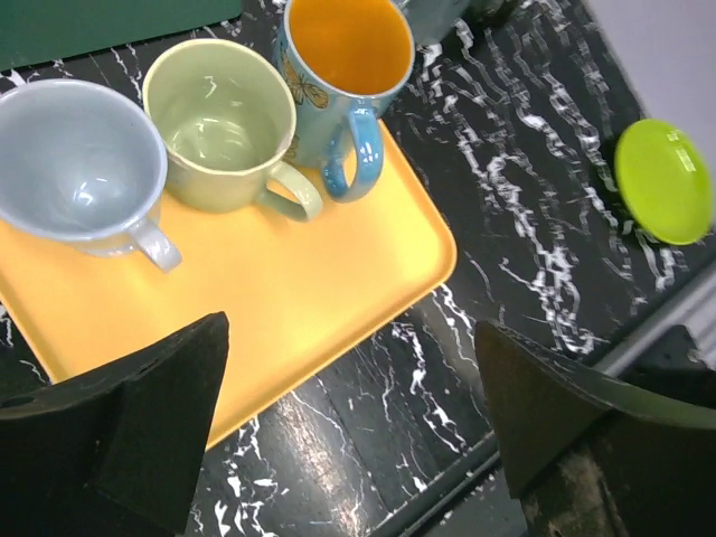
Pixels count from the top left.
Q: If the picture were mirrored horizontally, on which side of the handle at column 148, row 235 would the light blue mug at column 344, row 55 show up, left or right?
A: Left.
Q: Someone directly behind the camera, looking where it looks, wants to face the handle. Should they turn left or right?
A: Left.
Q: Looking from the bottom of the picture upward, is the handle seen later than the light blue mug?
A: No.
